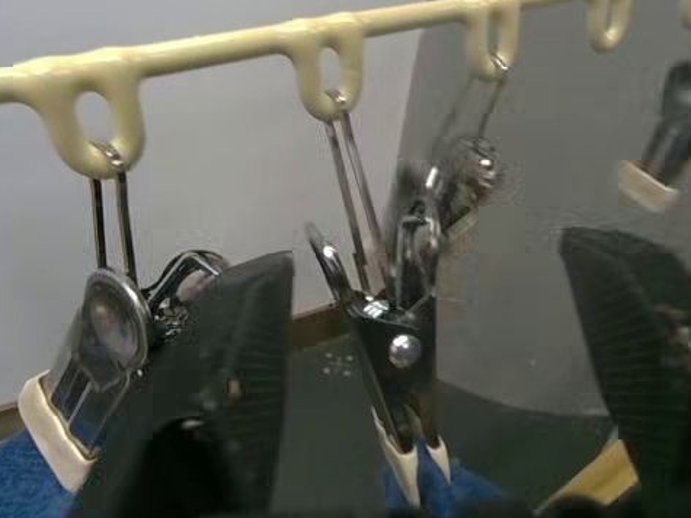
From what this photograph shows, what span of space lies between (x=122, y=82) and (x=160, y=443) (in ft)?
0.223

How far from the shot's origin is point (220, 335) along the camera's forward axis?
3.15 inches

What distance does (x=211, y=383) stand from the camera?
7.2 cm

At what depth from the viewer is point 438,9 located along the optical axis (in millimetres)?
135

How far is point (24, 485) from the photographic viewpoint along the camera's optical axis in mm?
140

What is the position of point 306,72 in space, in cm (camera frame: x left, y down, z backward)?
(0.8, -4.0, -12.2)

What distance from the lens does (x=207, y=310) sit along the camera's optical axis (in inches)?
3.44

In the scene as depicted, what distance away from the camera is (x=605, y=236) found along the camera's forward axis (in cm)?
9.5

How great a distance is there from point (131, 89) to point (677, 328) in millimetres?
98

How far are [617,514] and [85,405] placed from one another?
11.2 cm

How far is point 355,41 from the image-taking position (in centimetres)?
12.7

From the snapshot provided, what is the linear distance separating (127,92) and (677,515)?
0.105 metres

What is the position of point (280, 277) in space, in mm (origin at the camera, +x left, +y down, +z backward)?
(11, 3, -103)

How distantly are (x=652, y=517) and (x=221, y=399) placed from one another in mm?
47

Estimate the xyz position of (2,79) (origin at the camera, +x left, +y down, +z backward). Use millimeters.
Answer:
(57, -30, -97)

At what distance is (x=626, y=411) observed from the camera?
0.259 ft

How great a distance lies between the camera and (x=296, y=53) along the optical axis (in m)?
0.119
